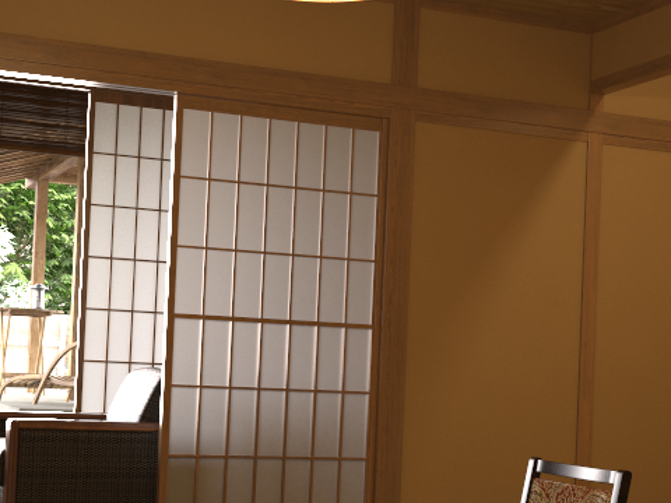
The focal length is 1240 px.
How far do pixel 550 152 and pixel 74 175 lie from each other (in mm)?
6336

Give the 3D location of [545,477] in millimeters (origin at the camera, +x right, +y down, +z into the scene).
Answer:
(984, 1061, 5851)

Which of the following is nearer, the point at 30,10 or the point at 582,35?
the point at 30,10

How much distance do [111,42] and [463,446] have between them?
2380 millimetres

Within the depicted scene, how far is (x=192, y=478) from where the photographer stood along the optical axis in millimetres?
7913

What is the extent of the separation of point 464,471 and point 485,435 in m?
0.20

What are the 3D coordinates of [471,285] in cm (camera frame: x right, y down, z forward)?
(62, 16, 576)

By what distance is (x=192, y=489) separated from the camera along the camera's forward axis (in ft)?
25.6

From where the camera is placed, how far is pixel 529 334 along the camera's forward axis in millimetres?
5864

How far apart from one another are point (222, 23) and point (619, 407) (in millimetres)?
2623

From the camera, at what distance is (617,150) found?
20.1 ft

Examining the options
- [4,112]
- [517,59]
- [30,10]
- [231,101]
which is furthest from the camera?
[4,112]

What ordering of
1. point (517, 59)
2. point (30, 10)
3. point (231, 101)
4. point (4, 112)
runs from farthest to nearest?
1. point (4, 112)
2. point (517, 59)
3. point (231, 101)
4. point (30, 10)

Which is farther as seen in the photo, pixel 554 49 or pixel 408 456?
pixel 554 49

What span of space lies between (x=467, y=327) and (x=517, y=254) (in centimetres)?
43

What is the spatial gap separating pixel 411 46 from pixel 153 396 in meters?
1.97

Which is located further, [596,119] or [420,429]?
[596,119]

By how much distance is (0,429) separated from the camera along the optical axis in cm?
588

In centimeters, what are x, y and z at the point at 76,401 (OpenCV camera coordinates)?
(-141, 82, 663)

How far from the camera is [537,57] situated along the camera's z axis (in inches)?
236

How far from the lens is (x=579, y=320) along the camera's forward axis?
599 cm

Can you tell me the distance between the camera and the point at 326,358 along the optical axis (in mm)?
9154

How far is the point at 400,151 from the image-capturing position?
5643mm
